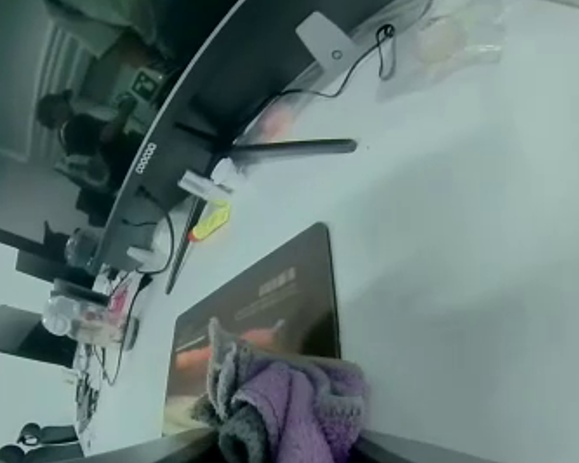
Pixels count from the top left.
1. What's the distance to the purple cloth @ (310, 436) from the camera position? Give it in centimeters. Roughly is fine.
Close to 7 centimetres.
2. Is point (357, 70) less than 10 centimetres out from the lens?
no
3. Do you think point (126, 260) or point (499, 362) is closer to the camera?
Point (499, 362), it seems.
4. depth from camera for point (435, 103)
Give it in centimeters. Roughly is fine.
15 centimetres.
5. closer to camera: point (98, 166) or point (294, 442)?
That would be point (294, 442).
6. Camera-to-point (56, 275) range? Give it in centimeters. Roughly is fine.
Somewhere near 87 centimetres.
7. The purple cloth @ (310, 436) is how far from point (56, 275)? Give it in centimeters. Roughly is fine.
Somewhere around 126 centimetres.
